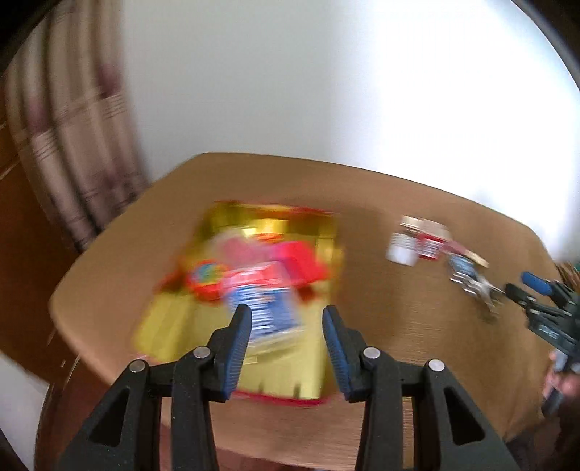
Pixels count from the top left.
Q: The white wall @ x=326, y=90 to the surface at x=169, y=224, how far? A rough figure will do.
A: ~44cm
Q: Give me the range from the camera to the white wall @ x=326, y=90. A rough figure will do.
A: ~41cm
Q: How much farther from the viewer is the white cup @ x=400, y=249 than the gold-lined red box @ x=278, y=374? A rough figure will do.
A: ~9cm
Q: How far from the camera would you say the surface at x=184, y=133 is? A rough figure will do.
A: ~58cm
